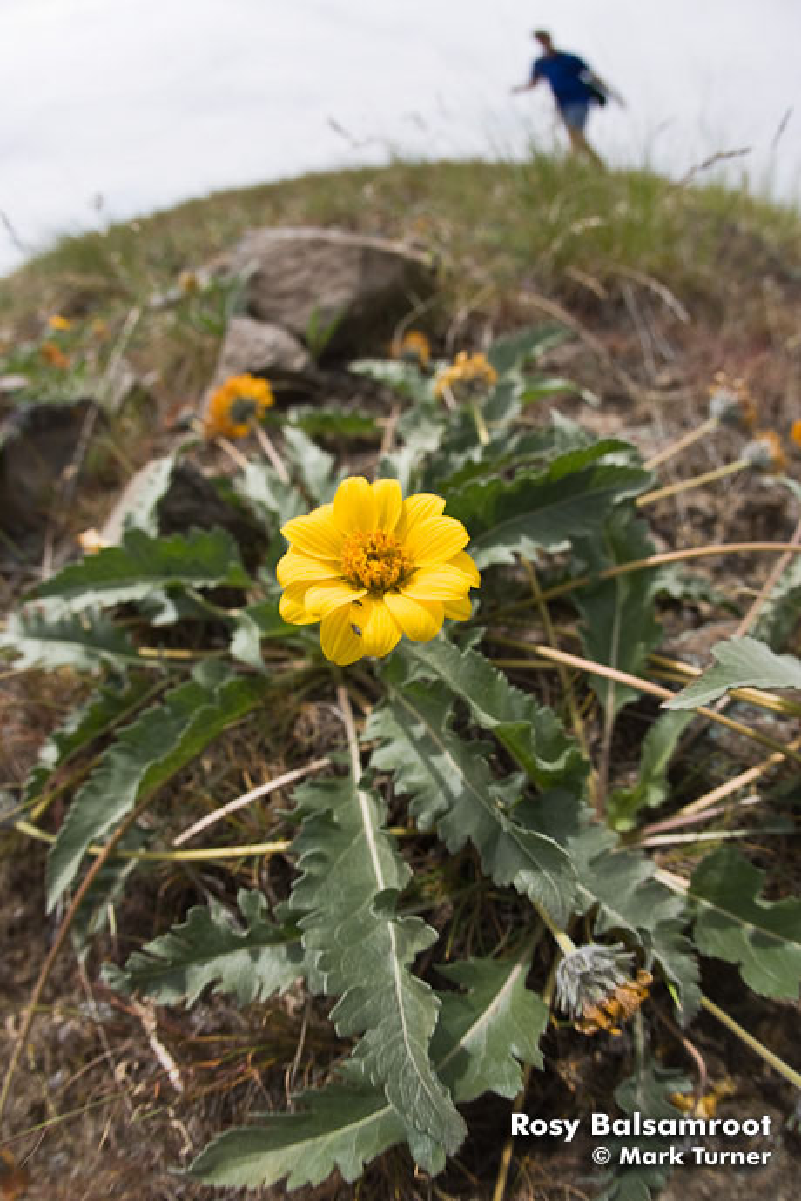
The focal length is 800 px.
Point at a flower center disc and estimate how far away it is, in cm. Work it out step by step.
Pixel: (375, 561)
Edges: (342, 552), (411, 570)
Apparent size = √((411 − 342)² + (570 − 552)²) = 71 px
True size ≈ 1.9 cm
Depth = focal length × true size / apparent size = 800 × 1.9 / 71 = 21.4 cm
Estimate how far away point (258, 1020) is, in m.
0.231
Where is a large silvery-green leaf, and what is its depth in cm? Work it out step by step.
Pixel: (371, 952)
Edges: (319, 782), (448, 1151)
Apparent size = √((448 − 319)² + (1151 − 782)²) = 391 px
True size ≈ 10.1 cm
Depth = focal length × true size / apparent size = 800 × 10.1 / 391 = 20.7 cm
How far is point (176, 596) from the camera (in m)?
0.307
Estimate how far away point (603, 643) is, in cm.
26.7
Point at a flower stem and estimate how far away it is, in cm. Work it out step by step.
Pixel: (692, 483)
Edges: (634, 502), (749, 463)
Apparent size = √((749 − 634)² + (502 − 463)²) = 121 px
True size ≈ 4.6 cm
Depth = focal length × true size / apparent size = 800 × 4.6 / 121 = 30.4 cm
